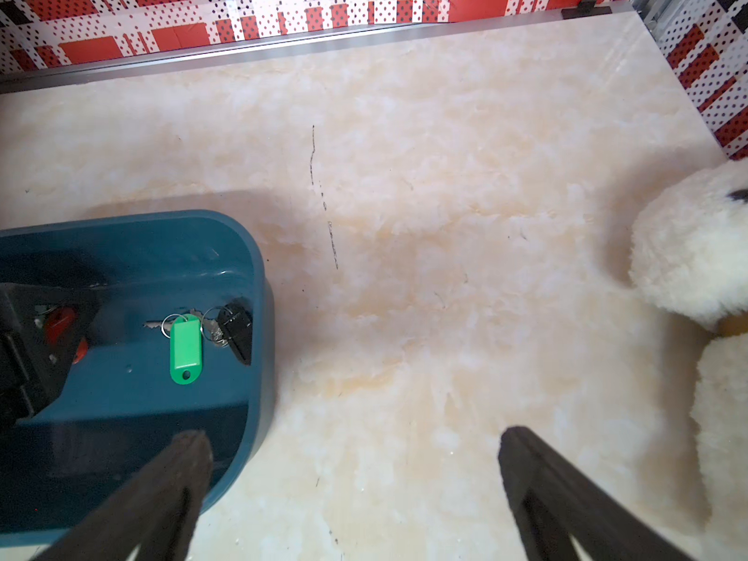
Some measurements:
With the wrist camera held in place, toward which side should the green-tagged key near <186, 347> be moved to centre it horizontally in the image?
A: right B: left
A: right
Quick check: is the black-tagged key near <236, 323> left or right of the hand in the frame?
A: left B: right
A: left
